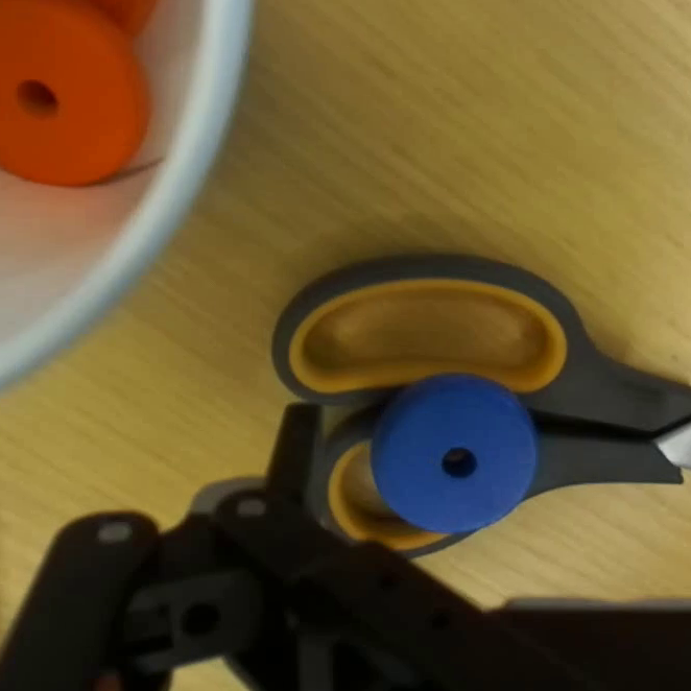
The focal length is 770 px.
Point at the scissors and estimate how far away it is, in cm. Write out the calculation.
Pixel: (431, 338)
Edge pixels: (467, 255), (530, 497)
Span in the image = √((530 - 467)² + (497 - 255)²) = 250 px
Actual span ≈ 5.5 cm
Depth = focal length · actual span / span in the image = 770 · 5.5 / 250 = 16.9 cm
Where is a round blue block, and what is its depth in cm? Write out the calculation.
Pixel: (454, 432)
Edge pixels: (371, 454), (535, 454)
Span in the image = 535 - 371 = 164 px
Actual span ≈ 3.5 cm
Depth = focal length · actual span / span in the image = 770 · 3.5 / 164 = 16.4 cm
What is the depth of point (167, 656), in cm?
11.2
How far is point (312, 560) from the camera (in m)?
0.098
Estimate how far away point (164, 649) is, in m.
0.112
